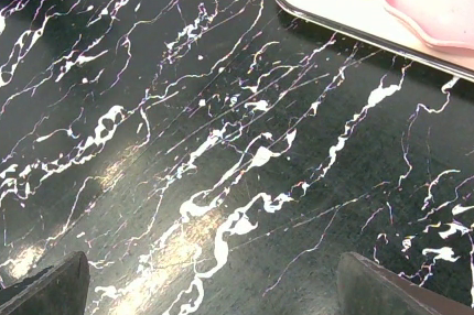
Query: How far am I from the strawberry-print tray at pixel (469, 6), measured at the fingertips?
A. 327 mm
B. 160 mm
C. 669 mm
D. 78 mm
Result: A
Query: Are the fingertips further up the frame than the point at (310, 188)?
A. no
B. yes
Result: A
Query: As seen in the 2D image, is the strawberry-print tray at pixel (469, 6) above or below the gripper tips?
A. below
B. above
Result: B
